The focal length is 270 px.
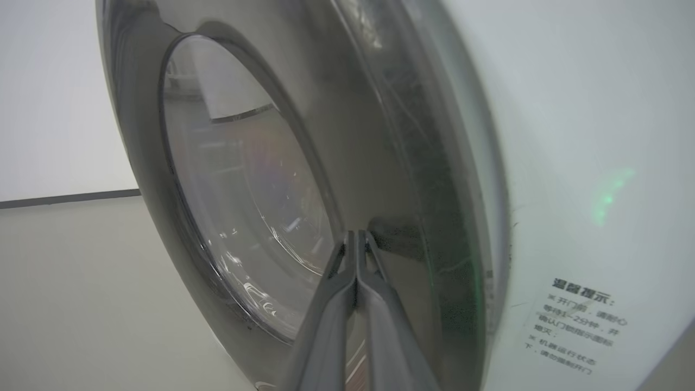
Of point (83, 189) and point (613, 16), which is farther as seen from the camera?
point (83, 189)

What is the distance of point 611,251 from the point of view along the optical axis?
9.0 cm

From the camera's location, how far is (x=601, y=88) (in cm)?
7.8

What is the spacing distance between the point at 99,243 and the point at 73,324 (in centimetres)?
37.2

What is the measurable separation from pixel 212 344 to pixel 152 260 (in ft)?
1.570

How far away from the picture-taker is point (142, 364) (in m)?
0.591

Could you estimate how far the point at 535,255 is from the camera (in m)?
0.109

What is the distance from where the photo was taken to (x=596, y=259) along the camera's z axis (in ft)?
0.309

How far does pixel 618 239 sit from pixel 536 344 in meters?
0.064

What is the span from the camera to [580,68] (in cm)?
7.9

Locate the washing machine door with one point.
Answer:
(245, 190)

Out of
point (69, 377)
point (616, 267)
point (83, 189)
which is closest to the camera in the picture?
point (616, 267)

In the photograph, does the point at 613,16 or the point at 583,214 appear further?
the point at 583,214

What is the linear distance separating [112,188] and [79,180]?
11.8 cm

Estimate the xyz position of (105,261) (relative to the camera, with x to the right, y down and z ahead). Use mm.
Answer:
(-799, 227, 869)

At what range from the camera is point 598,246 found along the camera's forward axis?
9.3cm

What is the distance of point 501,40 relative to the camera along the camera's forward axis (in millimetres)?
89

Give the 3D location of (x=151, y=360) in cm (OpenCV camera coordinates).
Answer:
(-44.5, 38.7, 59.8)
